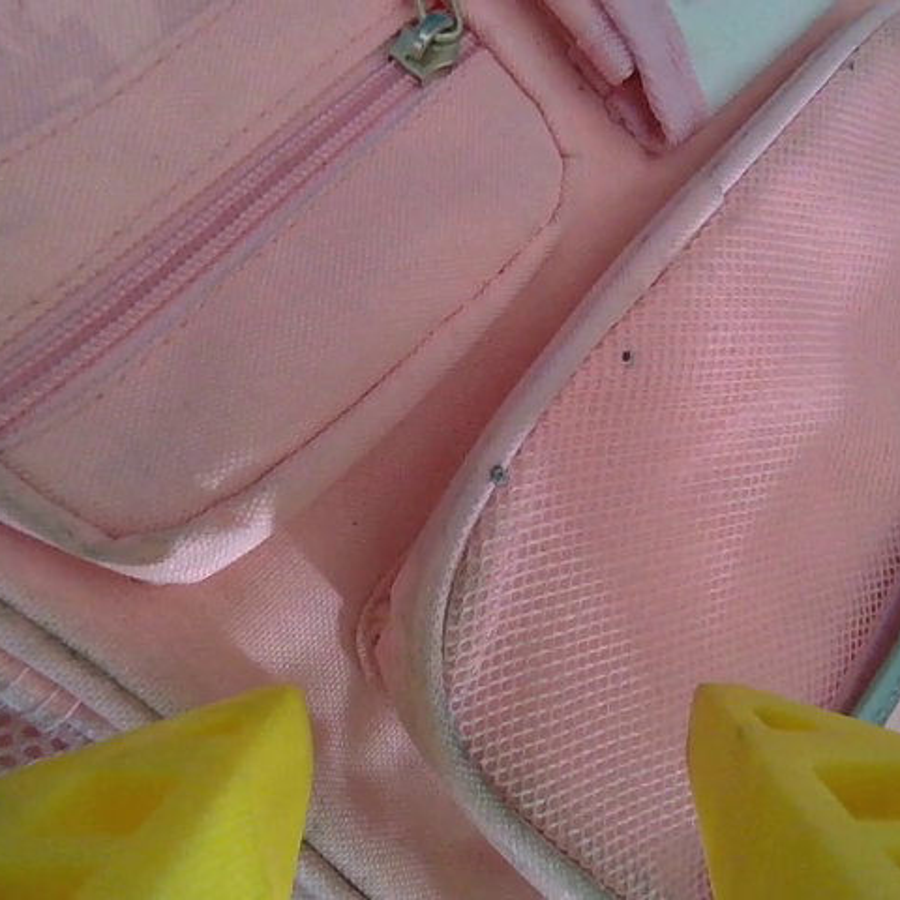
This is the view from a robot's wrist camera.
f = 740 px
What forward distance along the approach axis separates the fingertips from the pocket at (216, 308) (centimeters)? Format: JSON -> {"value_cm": 4.1}
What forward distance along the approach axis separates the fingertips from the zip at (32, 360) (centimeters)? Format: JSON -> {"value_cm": 2.5}
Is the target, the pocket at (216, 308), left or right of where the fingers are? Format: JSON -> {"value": "left"}
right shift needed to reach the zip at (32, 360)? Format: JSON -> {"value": false}
